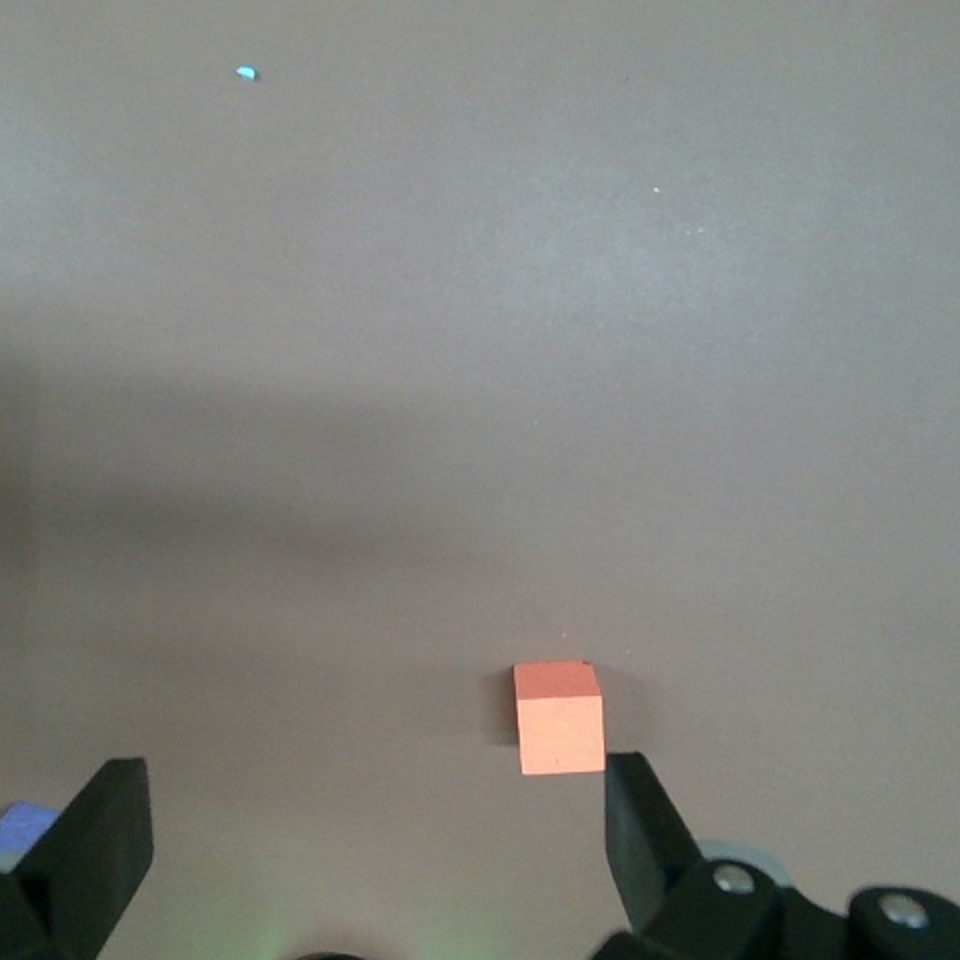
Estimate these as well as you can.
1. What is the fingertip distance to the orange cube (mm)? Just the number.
412
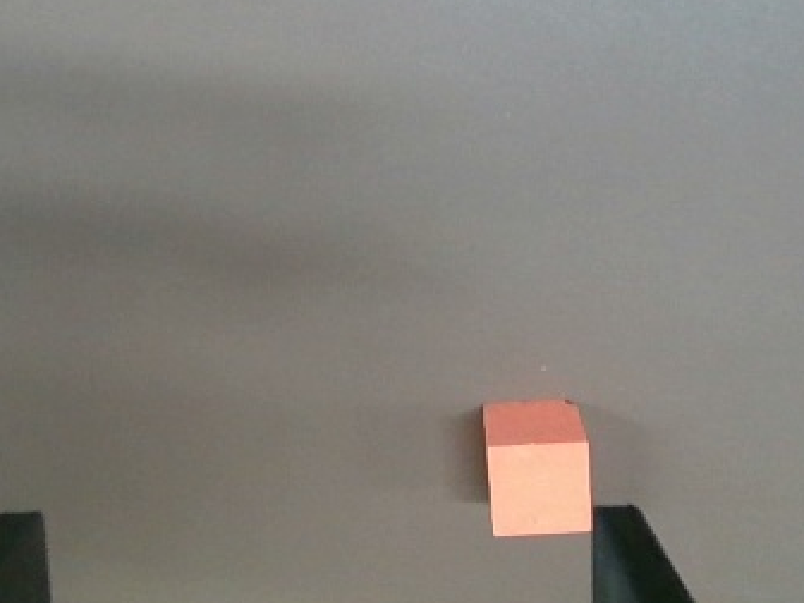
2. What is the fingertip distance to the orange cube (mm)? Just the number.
411
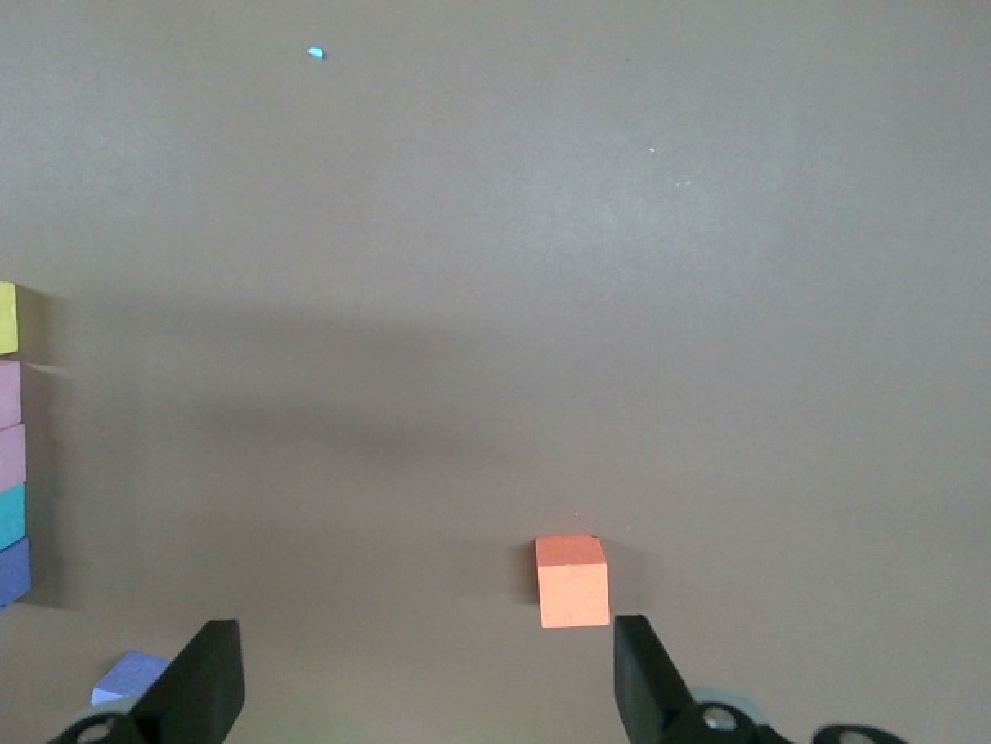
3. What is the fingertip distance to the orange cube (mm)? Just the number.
413
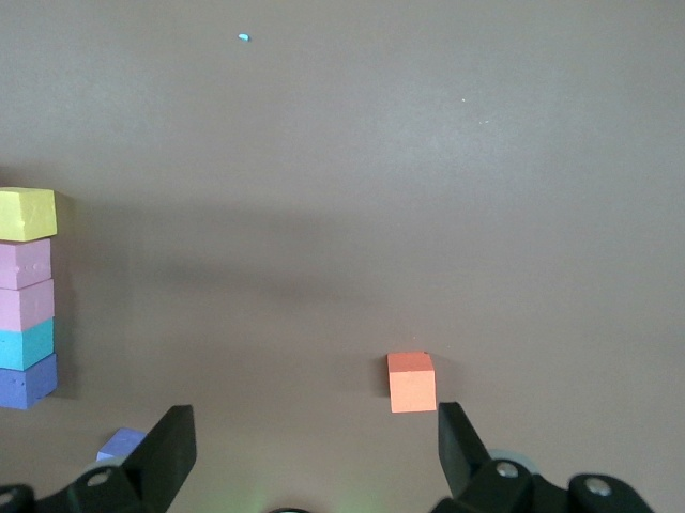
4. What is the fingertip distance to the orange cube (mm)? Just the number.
409
